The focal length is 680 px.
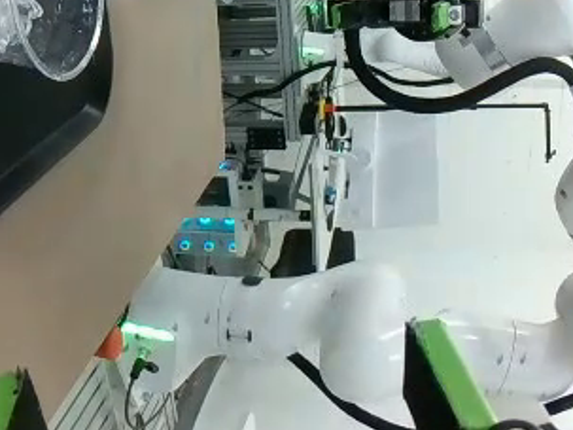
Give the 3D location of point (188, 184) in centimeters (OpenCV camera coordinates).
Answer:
(-12.5, -3.8, 86.1)

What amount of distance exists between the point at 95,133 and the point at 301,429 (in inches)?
127.47

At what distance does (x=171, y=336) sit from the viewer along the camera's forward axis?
3.013ft

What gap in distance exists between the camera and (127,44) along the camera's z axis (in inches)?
25.08

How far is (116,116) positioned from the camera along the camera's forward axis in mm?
624

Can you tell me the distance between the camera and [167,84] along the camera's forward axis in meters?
0.758

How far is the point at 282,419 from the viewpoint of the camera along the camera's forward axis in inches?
143.29

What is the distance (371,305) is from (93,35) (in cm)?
60.7

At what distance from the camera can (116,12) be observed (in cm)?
60.5

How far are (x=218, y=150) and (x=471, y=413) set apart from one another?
91.0 cm

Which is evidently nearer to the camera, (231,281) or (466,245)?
(231,281)

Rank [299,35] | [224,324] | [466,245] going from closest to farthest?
[224,324] < [299,35] < [466,245]

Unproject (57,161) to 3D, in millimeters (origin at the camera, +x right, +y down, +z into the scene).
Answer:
(-171, -39, 490)

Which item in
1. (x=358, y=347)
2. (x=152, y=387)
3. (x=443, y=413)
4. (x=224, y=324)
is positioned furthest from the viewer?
(x=152, y=387)

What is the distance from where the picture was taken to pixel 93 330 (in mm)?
609

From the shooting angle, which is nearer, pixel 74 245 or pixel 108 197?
pixel 74 245

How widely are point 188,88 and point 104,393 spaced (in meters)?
0.449

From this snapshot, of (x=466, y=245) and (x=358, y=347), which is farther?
(x=466, y=245)

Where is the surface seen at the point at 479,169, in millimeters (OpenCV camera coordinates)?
(1203, -269, 4120)

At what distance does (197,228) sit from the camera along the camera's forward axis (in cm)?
297.0

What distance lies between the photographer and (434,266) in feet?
14.189

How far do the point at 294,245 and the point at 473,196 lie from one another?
54.66 inches

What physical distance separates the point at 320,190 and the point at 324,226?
0.197 metres
